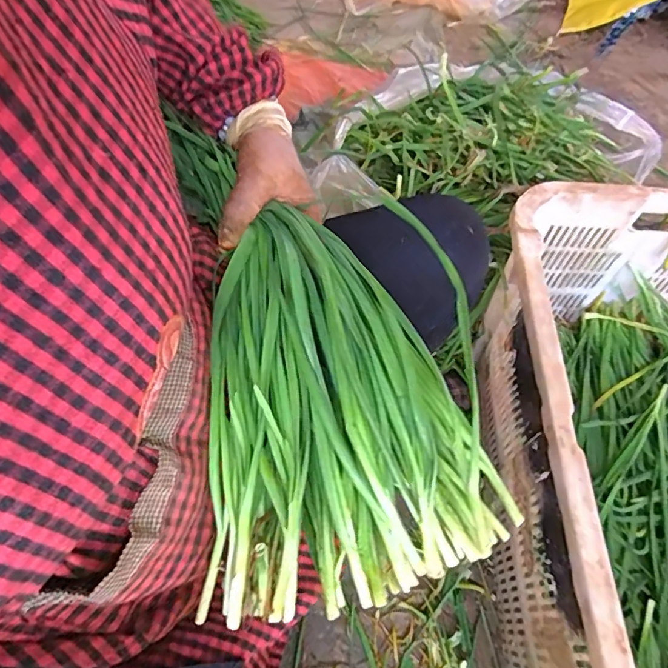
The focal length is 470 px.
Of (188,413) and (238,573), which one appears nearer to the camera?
(238,573)

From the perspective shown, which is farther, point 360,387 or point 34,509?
point 360,387

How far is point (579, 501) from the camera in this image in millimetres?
405

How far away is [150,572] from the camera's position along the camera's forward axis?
271 mm

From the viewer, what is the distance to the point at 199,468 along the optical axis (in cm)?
30.3

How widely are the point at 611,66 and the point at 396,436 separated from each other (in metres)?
1.602

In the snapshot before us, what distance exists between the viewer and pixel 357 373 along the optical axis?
0.302 metres

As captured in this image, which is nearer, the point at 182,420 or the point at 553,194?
the point at 182,420

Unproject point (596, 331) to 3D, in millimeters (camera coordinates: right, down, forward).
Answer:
(424, -4, 761)

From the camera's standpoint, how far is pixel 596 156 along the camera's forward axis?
2.583 ft

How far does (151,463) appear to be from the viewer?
0.928ft

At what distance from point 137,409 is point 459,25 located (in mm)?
1717

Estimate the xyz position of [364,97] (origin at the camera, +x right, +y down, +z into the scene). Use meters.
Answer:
(0.048, -0.368, 0.733)

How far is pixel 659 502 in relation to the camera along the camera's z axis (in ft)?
1.939

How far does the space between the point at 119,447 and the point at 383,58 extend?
4.674 ft

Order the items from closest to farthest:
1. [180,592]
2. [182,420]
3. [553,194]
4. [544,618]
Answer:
[182,420] → [180,592] → [544,618] → [553,194]

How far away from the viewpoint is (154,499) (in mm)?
269

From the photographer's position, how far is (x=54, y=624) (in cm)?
26.6

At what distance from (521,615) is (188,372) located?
0.480 metres

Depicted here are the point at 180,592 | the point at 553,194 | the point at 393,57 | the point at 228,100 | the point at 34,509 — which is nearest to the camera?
the point at 34,509

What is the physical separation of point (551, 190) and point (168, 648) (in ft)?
2.032

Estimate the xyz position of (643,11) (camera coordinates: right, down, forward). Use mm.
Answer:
(943, -982, 1436)

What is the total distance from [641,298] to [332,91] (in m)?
0.957
